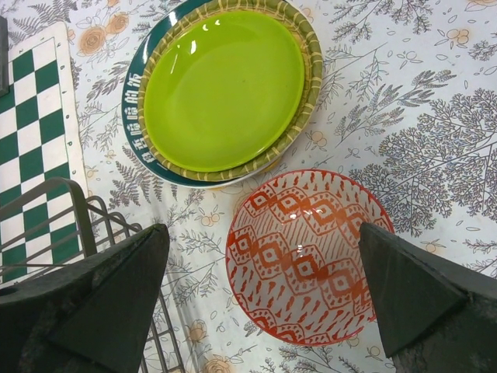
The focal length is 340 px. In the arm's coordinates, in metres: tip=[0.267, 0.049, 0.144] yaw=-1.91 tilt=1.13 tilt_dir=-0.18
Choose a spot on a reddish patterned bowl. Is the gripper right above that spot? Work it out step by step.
Reddish patterned bowl: at (292, 256)
Spot straight below the gripper: (316, 248)
Gap right in the picture ≈ -0.019 m
Gap up in the picture ≈ -0.007 m
Picture right, in the arm's axes = (cos(yaw), sin(yaw)) = (cos(-1.91), sin(-1.91)) = (-0.333, -0.943)
Picture up, in the arm's axes = (-sin(yaw), cos(yaw)) = (0.943, -0.333)
Move = gap right × picture right + gap up × picture up = -0.019 × (-0.333, -0.943) + (-0.007) × (0.943, -0.333) = (0.000, 0.020) m
New position = tip + move = (0.267, 0.049) + (0.000, 0.020) = (0.267, 0.069) m
Length of the move = √(0.000² + 0.020²) = 0.02000 m
Lined up (within 0.02 m)? 0.02000 ≥ 0.02, so no
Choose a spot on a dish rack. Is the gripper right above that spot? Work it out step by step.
Dish rack: at (86, 207)
Spot straight below the gripper: (316, 248)
Gap right in the picture ≈ -0.135 m
Gap up in the picture ≈ 0.023 m
Picture right, in the arm's axes = (cos(yaw), sin(yaw)) = (cos(-1.91), sin(-1.91)) = (-0.333, -0.943)
Picture up, in the arm's axes = (-sin(yaw), cos(yaw)) = (0.943, -0.333)
Move = gap right × picture right + gap up × picture up = -0.135 × (-0.333, -0.943) + 0.023 × (0.943, -0.333) = (0.067, 0.120) m
New position = tip + move = (0.267, 0.049) + (0.067, 0.120) = (0.334, 0.169) m
Length of the move = √(0.067² + 0.120²) = 0.137 m
Lined up (within 0.02 m)? 0.137 ≥ 0.02, so no
